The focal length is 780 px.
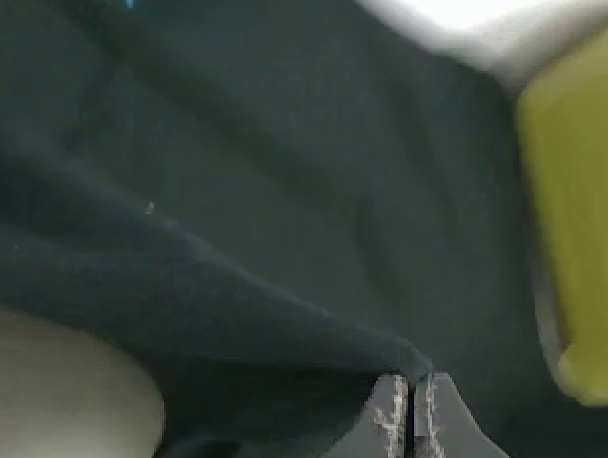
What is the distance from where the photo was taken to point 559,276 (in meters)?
0.71

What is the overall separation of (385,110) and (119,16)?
233 mm

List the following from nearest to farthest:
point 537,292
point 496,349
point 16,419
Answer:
point 16,419
point 496,349
point 537,292

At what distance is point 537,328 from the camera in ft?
2.29

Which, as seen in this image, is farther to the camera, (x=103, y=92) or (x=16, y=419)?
(x=103, y=92)

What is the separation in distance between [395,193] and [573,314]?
0.21m

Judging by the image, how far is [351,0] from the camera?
2.231 ft

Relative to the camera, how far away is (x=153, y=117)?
1.669 ft

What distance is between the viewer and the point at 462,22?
742 millimetres

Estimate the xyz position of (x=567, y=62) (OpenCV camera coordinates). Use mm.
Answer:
(257, -163, 742)

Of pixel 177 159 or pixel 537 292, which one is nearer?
pixel 177 159

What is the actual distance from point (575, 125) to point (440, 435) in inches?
26.09

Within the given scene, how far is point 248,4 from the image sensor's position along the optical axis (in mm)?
595

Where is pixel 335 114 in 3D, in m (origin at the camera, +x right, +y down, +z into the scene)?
(0.027, -0.090, 0.624)

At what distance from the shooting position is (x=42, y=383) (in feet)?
1.32

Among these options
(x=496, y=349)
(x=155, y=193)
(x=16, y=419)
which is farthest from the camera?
(x=496, y=349)

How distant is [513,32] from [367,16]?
0.545 feet

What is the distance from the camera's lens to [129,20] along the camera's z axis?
521 millimetres

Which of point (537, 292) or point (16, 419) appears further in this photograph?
point (537, 292)

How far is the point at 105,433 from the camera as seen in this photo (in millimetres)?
410

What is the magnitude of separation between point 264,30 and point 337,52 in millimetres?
74

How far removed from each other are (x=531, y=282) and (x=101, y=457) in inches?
17.68

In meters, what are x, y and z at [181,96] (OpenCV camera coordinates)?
(-0.077, -0.085, 0.528)
